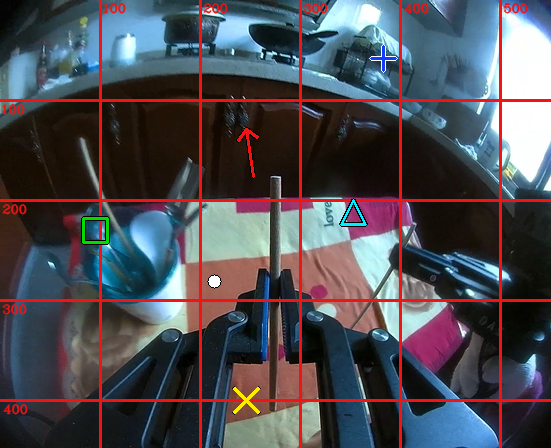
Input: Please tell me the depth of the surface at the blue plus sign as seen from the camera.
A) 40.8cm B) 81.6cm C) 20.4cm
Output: B
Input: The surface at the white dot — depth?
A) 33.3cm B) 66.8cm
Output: A
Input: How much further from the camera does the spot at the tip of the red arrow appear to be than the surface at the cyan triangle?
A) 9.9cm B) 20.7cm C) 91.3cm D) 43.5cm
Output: B
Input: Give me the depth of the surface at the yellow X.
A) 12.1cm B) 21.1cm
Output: B
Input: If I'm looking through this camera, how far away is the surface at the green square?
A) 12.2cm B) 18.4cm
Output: B
